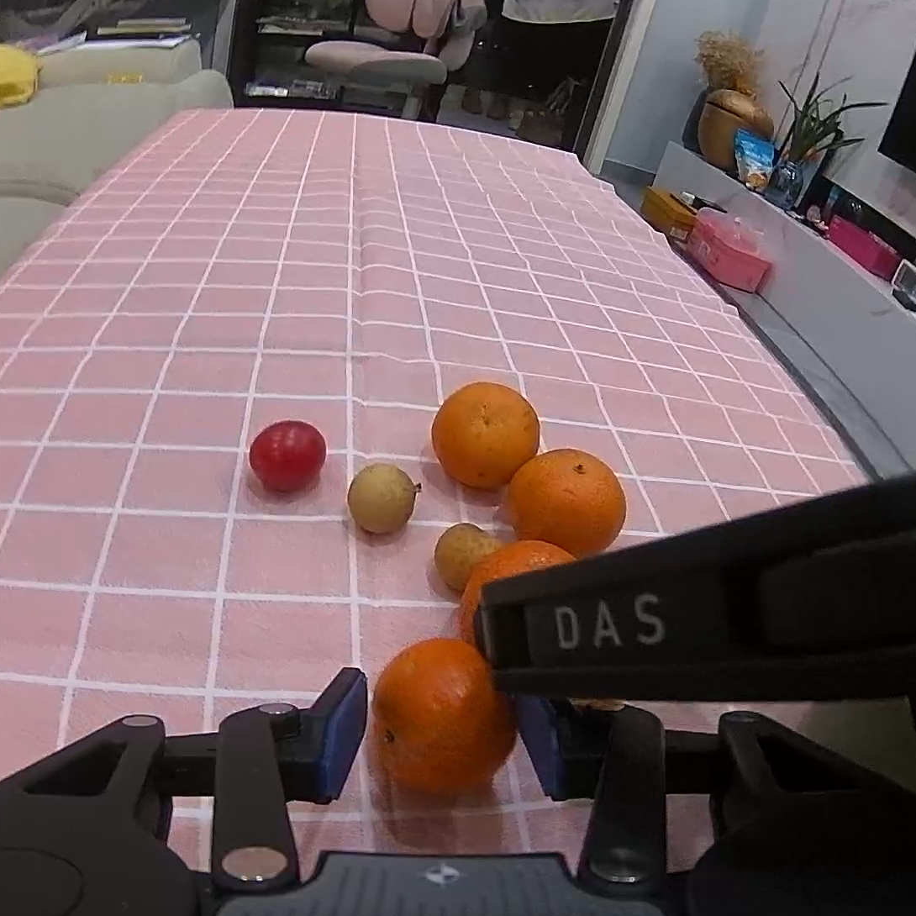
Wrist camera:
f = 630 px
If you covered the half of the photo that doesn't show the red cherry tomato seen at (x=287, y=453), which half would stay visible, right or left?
left
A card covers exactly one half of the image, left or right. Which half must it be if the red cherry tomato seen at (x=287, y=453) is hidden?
left
